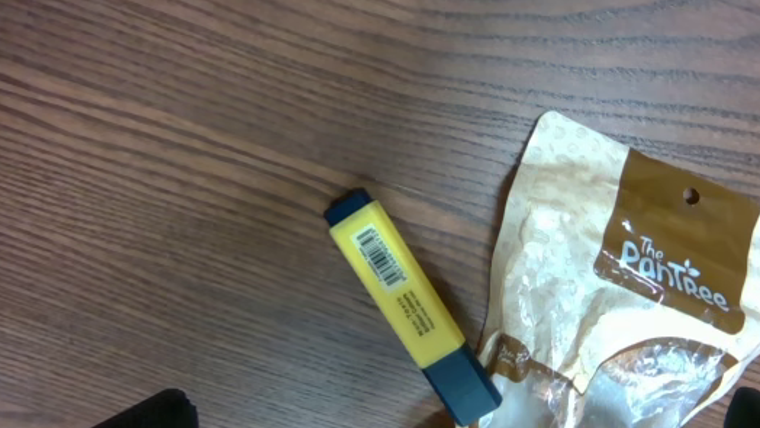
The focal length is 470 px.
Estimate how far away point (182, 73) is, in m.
0.20
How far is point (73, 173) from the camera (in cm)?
21.1
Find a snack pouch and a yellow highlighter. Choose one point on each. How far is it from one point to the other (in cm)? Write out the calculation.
Snack pouch: at (659, 279), depth ≈ 19.7 cm
Yellow highlighter: at (363, 229), depth ≈ 20.3 cm
Difference across the image ≈ 12.7 cm
Depth difference = 20.3 - 19.7 = 0.6 cm
Straight-line distance = sqrt(difference across the image^2 + depth difference^2) = sqrt(12.7^2 + 0.6^2) = 12.7 cm
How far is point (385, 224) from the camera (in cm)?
20.4
